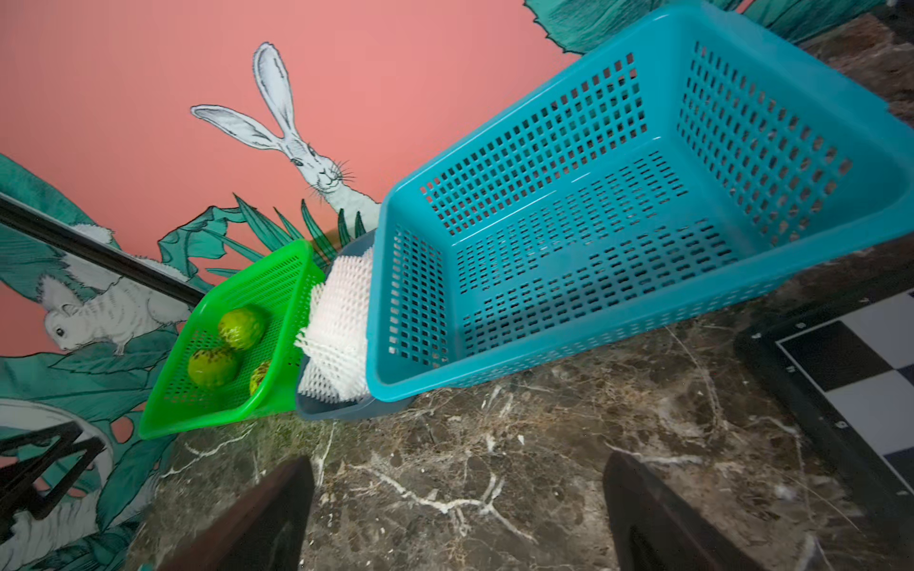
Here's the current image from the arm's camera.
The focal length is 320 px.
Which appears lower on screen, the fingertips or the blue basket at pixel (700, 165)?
the fingertips

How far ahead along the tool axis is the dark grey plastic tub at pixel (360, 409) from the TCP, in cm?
about 17.9 centimeters

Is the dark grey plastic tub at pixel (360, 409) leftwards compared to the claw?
yes

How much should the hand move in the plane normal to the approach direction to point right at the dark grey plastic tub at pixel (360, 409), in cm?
left: 9.6 centimeters; down: 15.6 centimeters

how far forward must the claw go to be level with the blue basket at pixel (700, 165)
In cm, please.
about 26.5 centimeters

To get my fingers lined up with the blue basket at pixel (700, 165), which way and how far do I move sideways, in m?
right: 0.235 meters

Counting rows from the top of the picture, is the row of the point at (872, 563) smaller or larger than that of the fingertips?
larger

